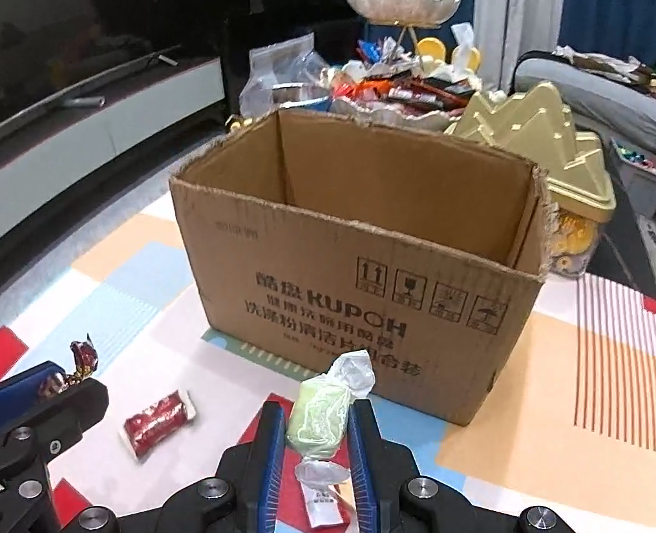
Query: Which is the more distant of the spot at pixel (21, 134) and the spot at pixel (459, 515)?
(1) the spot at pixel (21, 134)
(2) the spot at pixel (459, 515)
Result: (1) the spot at pixel (21, 134)
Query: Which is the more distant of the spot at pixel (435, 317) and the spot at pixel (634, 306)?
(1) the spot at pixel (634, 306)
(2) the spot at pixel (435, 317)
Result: (1) the spot at pixel (634, 306)
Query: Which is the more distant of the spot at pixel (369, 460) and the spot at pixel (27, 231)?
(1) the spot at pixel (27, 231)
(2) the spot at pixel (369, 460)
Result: (1) the spot at pixel (27, 231)
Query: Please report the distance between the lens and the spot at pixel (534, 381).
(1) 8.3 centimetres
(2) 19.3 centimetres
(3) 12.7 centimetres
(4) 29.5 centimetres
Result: (4) 29.5 centimetres
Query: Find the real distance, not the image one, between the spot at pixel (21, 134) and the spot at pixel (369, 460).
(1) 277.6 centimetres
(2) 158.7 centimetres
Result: (2) 158.7 centimetres
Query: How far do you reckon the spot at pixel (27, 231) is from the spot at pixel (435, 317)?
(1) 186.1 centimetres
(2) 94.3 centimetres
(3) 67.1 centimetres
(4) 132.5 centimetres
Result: (4) 132.5 centimetres
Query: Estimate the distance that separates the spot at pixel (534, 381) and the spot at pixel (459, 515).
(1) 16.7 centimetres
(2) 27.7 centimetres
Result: (2) 27.7 centimetres
